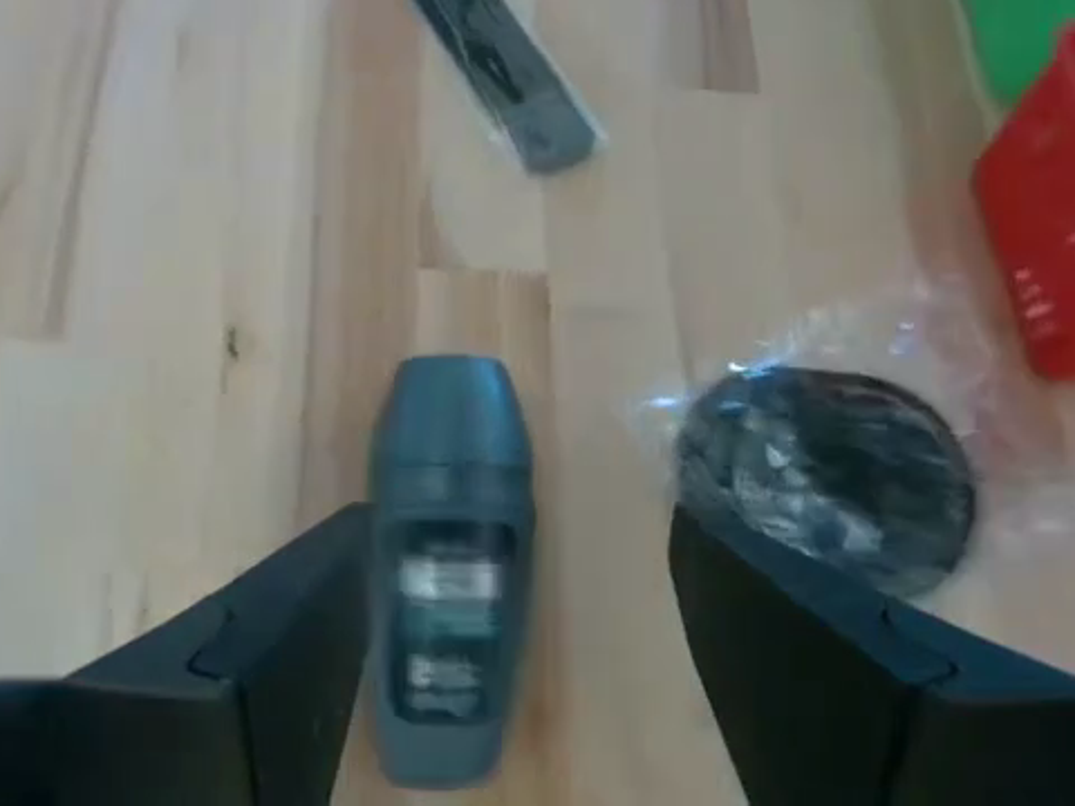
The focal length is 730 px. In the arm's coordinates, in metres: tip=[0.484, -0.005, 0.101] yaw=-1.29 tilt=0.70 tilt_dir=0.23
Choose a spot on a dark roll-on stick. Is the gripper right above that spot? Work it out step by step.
Dark roll-on stick: at (449, 563)
Where the gripper would land: (500, 591)
Gap right in the picture ≈ -0.013 m
Gap up in the picture ≈ 0.006 m
Picture right, in the arm's axes = (cos(yaw), sin(yaw)) = (cos(-1.29), sin(-1.29)) = (0.277, -0.961)
Picture up, in the arm's axes = (-sin(yaw), cos(yaw)) = (0.961, 0.277)
Move = gap right × picture right + gap up × picture up = -0.013 × (0.277, -0.961) + 0.006 × (0.961, 0.277) = (0.002, 0.014) m
Goal = tip + move = (0.484, -0.005) + (0.002, 0.014) = (0.486, 0.009) m
Length of the move = √(0.002² + 0.014²) = 0.014 m
Lined up (within 0.02 m)? 0.014 < 0.02, so yes
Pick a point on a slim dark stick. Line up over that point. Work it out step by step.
Slim dark stick: at (500, 88)
Where the gripper would land: (500, 591)
Gap right in the picture ≈ 0.005 m
Gap up in the picture ≈ 0.183 m
Picture right, in the arm's axes = (cos(yaw), sin(yaw)) = (cos(-1.29), sin(-1.29)) = (0.277, -0.961)
Picture up, in the arm's axes = (-sin(yaw), cos(yaw)) = (0.961, 0.277)
Move = gap right × picture right + gap up × picture up = 0.005 × (0.277, -0.961) + 0.183 × (0.961, 0.277) = (0.177, 0.046) m
Goal = tip + move = (0.484, -0.005) + (0.177, 0.046) = (0.661, 0.041) m
Length of the move = √(0.177² + 0.046²) = 0.183 m
Lined up before the move (within 0.02 m)? 0.183 ≥ 0.02, so no
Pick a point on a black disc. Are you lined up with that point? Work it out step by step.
Black disc: at (829, 457)
Where the gripper would land: (500, 591)
Gap right in the picture ≈ 0.107 m
Gap up in the picture ≈ 0.044 m
Picture right, in the arm's axes = (cos(yaw), sin(yaw)) = (cos(-1.29), sin(-1.29)) = (0.277, -0.961)
Picture up, in the arm's axes = (-sin(yaw), cos(yaw)) = (0.961, 0.277)
Move = gap right × picture right + gap up × picture up = 0.107 × (0.277, -0.961) + 0.044 × (0.961, 0.277) = (0.072, -0.091) m
Goal = tip + move = (0.484, -0.005) + (0.072, -0.091) = (0.556, -0.096) m
Length of the move = √(0.072² + (-0.091)²) = 0.116 m
Lined up (within 0.02 m)? 0.116 ≥ 0.02, so no
